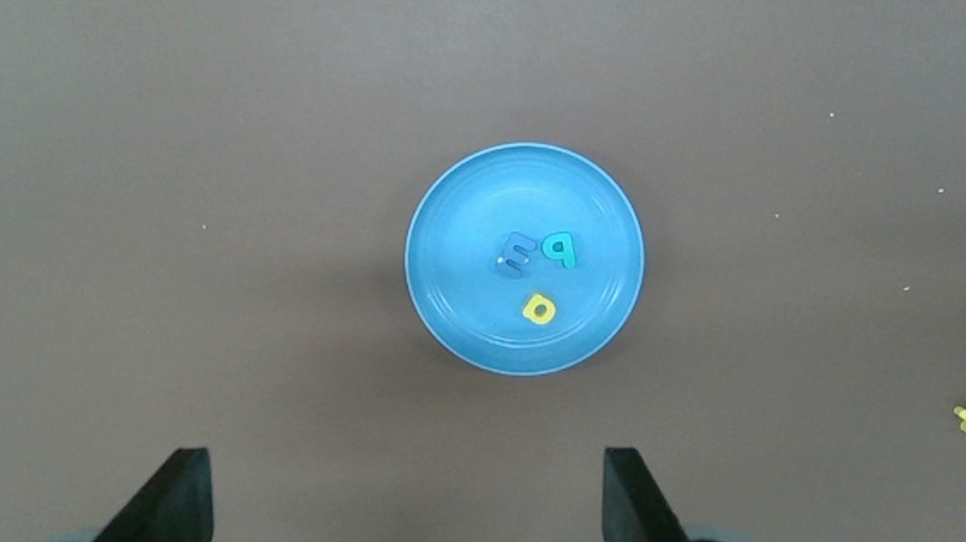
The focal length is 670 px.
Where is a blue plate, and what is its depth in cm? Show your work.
Location: (524, 256)
Opposite edges: (405, 259), (642, 259)
Size in the image = 642 - 405 = 237 px
Real size ≈ 19.6 cm
Distance from the camera = focal length * real size / size in the image = 670 * 19.6 / 237 = 55.4 cm
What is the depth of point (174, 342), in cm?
60.2
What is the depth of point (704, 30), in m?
0.541
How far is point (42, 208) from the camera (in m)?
0.590
